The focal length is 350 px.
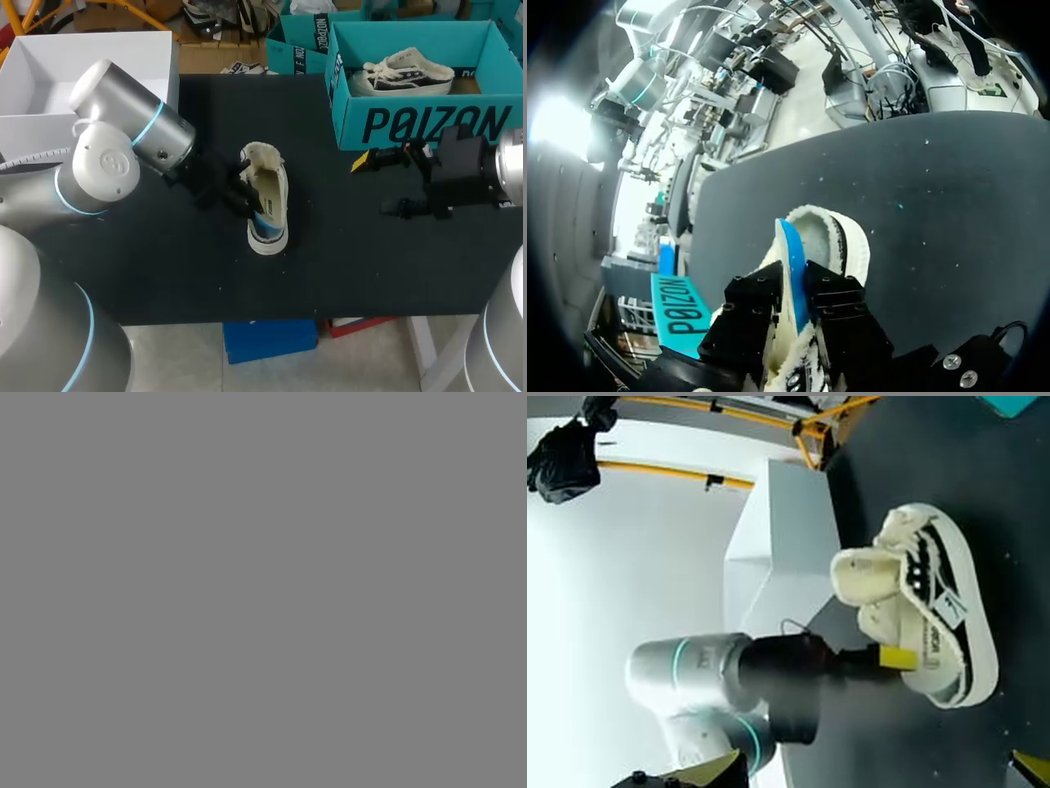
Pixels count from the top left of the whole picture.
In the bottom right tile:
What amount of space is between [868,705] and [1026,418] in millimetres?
461

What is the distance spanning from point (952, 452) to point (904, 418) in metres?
0.156

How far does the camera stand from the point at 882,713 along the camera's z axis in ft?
1.582

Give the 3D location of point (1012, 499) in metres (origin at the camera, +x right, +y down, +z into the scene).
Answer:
(0.230, -0.107, 0.313)

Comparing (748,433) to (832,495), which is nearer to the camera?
(832,495)

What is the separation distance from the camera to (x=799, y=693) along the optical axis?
341 millimetres

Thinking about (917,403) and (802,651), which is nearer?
(802,651)

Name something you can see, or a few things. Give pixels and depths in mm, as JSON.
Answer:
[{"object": "shoe", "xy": [929, 617], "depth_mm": 309}]

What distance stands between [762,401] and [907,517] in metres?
2.352

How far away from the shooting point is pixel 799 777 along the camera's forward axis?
0.743 metres

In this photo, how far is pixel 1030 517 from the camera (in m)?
0.289

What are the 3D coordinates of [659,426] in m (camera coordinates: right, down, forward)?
(-0.923, -1.103, 2.083)

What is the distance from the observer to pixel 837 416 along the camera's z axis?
2349 mm

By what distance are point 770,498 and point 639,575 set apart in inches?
56.02

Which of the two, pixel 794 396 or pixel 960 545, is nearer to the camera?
pixel 960 545

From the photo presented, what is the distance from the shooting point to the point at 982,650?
0.306 m

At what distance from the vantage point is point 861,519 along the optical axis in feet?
1.983

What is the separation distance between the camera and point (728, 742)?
1.279 feet
